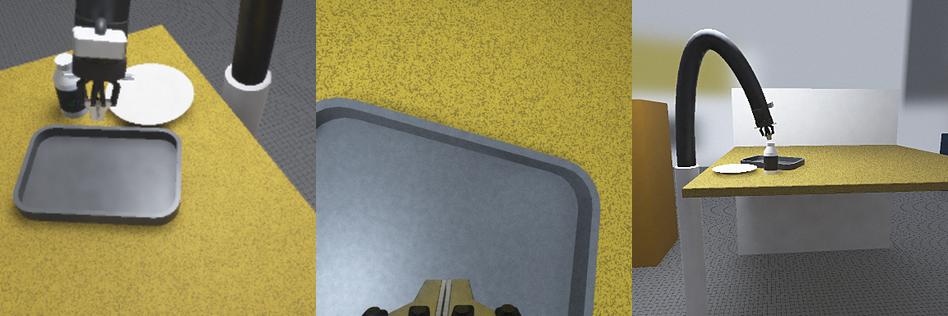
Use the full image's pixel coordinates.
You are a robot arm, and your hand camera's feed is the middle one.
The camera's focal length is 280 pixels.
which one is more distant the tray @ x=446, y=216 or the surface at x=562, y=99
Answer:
surface at x=562, y=99
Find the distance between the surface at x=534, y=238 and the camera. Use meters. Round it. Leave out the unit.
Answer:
0.25
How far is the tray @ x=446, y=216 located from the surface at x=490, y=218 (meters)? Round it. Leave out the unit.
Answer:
0.04
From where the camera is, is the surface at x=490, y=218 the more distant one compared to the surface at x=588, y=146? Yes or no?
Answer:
No
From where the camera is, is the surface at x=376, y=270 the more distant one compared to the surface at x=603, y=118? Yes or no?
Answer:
No
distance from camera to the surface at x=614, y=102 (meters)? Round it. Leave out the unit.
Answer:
0.31
